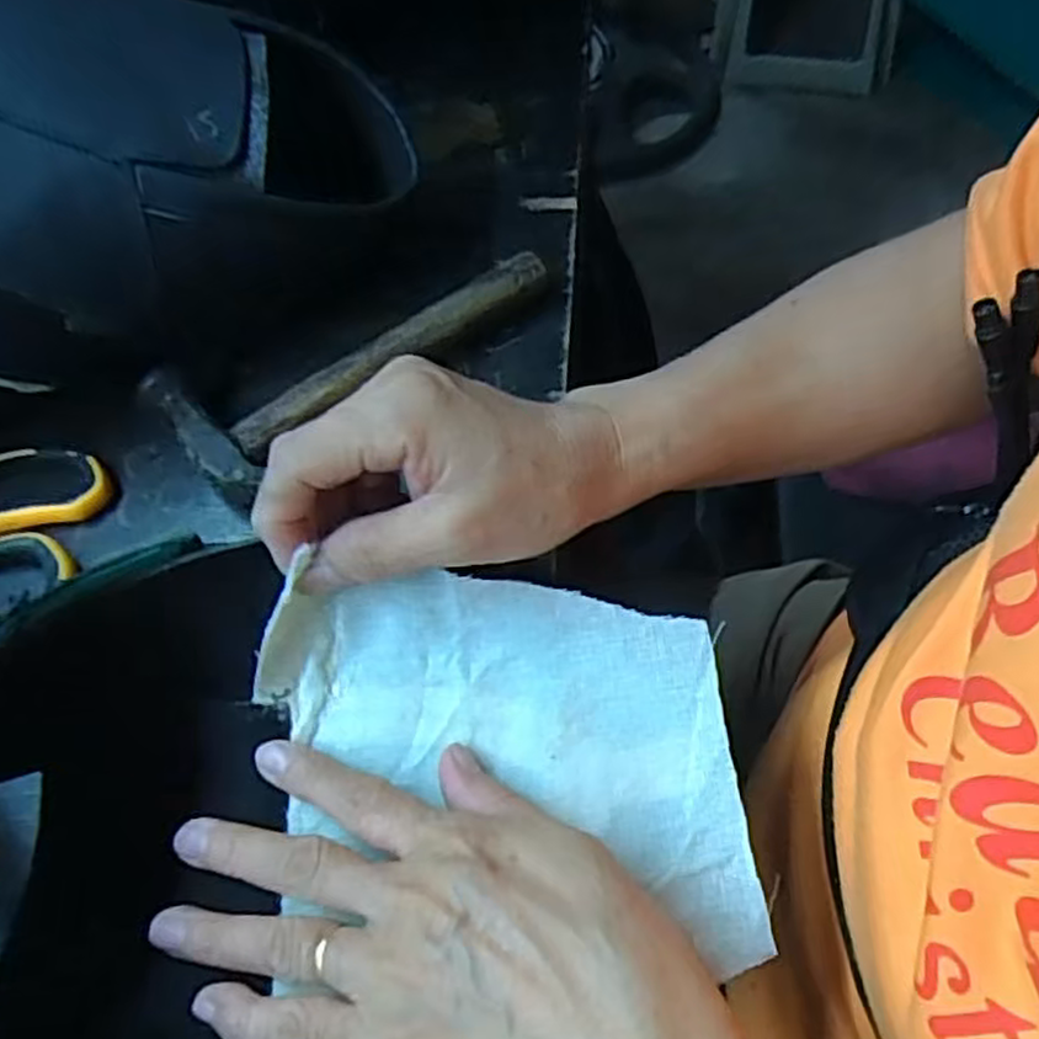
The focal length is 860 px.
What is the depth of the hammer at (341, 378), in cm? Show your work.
Opposite edges: (213, 488), (533, 253)
Real size across the view ~ 18.8 cm
Size in the image = sqrt((533 - 213)**2 + (488 - 253)**2) = 397 px
Depth = focal length * real size / size in the image = 860 * 18.8 / 397 = 40.7 cm
